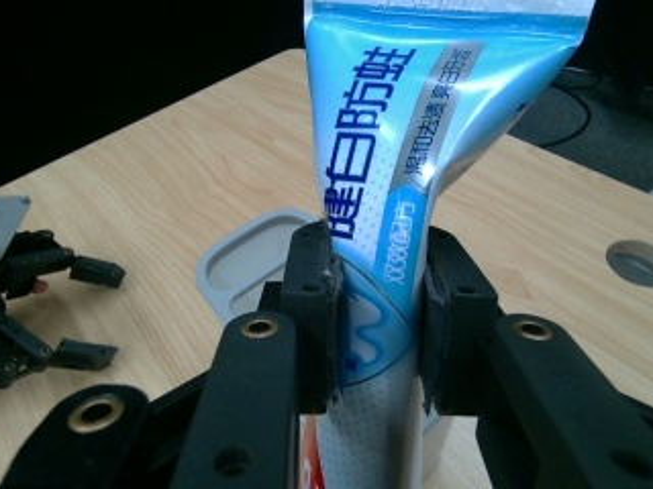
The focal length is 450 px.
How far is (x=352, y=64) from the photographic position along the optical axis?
0.292 feet

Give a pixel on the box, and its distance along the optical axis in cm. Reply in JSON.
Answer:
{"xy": [243, 255], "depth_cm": 26.6}

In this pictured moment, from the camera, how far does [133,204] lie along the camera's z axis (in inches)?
18.25

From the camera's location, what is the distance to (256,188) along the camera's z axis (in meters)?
0.459

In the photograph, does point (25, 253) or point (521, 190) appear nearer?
point (25, 253)

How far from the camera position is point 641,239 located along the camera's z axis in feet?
1.201

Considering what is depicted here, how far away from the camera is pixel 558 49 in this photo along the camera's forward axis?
8.3cm

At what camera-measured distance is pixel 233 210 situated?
440mm

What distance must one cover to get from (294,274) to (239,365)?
2.2cm

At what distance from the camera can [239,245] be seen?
263mm

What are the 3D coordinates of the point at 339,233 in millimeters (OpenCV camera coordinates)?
(3, -2, 88)

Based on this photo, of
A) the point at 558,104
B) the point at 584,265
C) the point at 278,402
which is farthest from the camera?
the point at 558,104

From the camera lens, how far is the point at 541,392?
2.24 inches

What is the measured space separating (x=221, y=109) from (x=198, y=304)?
307 millimetres

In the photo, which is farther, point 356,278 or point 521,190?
point 521,190

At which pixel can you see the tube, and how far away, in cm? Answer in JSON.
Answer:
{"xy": [413, 123], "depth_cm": 8.4}

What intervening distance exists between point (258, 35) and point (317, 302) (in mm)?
965

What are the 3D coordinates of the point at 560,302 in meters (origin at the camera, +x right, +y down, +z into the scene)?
(0.178, 0.044, 0.334)

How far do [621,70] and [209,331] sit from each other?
1.584 metres
